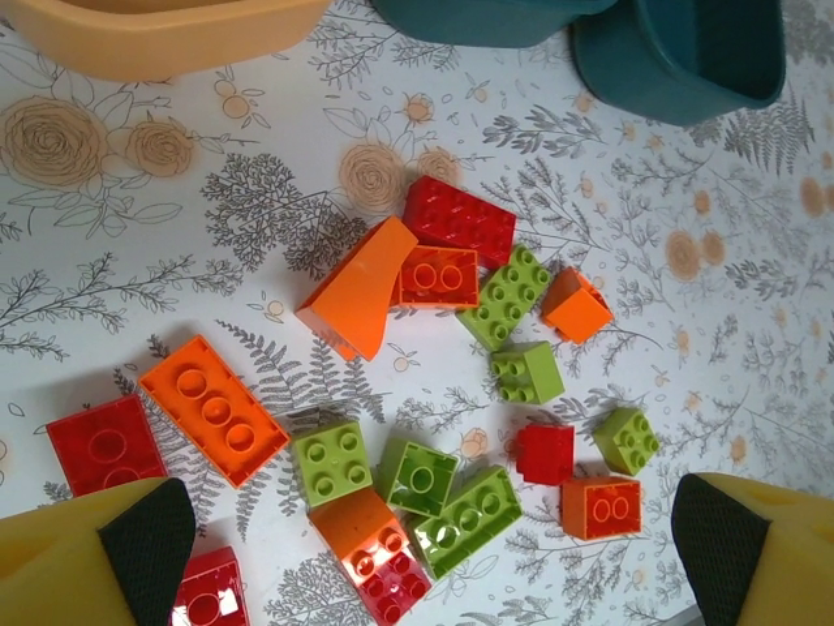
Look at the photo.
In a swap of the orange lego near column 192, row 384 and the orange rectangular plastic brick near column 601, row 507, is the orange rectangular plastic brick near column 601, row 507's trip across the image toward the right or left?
Left.

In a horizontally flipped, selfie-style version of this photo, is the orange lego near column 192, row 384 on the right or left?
Right.

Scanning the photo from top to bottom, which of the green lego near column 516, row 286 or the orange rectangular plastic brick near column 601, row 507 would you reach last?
The orange rectangular plastic brick.

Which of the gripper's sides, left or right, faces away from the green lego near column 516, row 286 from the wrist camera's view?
Left.

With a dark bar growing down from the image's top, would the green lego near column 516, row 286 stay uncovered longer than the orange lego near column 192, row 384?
No.

